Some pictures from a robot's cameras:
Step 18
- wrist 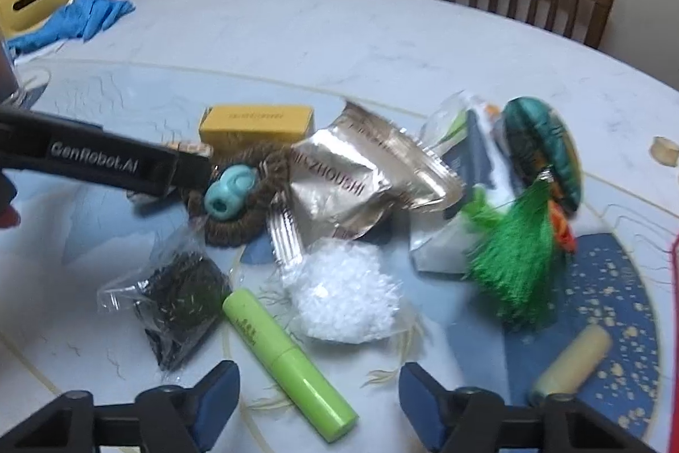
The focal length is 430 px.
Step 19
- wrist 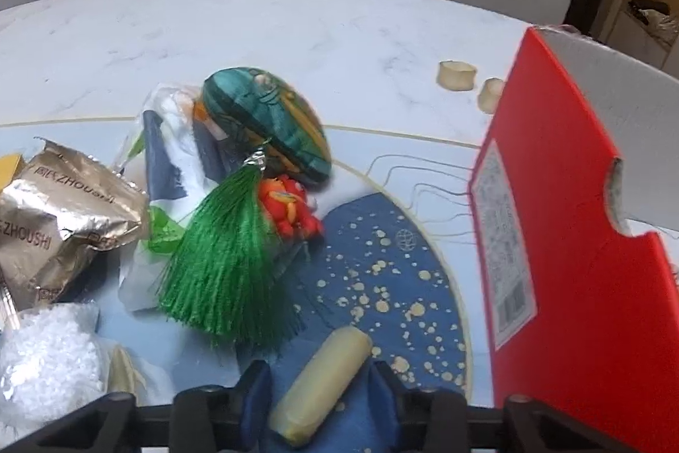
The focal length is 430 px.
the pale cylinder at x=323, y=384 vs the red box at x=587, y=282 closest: The red box
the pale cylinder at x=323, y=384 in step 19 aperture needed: 1.6 cm
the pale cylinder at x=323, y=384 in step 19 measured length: 4.9 cm
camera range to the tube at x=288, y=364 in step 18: 17.1 cm
